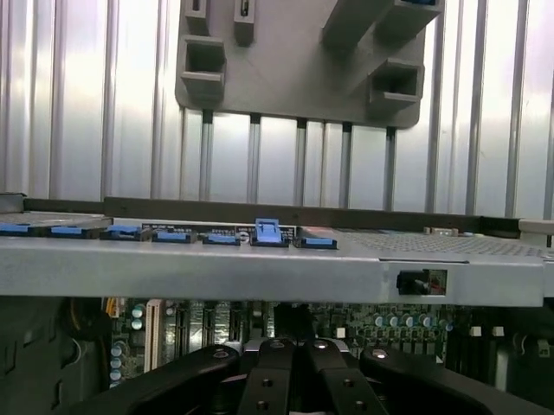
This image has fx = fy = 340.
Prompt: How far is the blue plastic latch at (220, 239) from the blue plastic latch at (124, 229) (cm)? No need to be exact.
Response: roughly 4 cm

